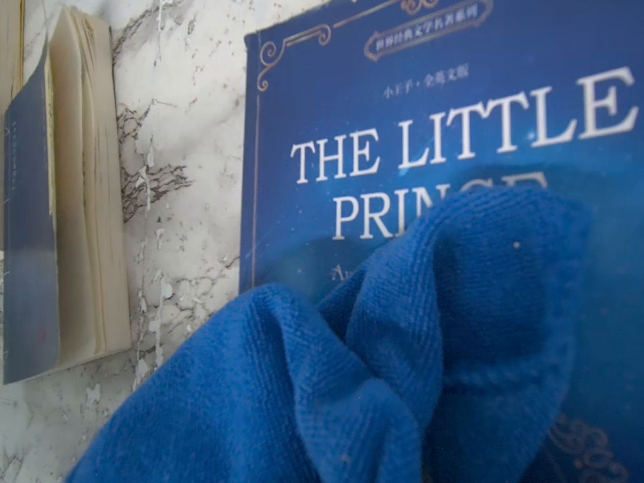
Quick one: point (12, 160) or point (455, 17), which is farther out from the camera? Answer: I'd go with point (12, 160).
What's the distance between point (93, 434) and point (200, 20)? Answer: Somewhere around 21.0 cm.
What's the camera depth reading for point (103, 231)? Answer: 20.3 cm.
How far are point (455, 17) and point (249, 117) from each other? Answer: Estimated: 8.7 cm.
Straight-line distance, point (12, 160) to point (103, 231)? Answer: Looks like 13.6 cm.
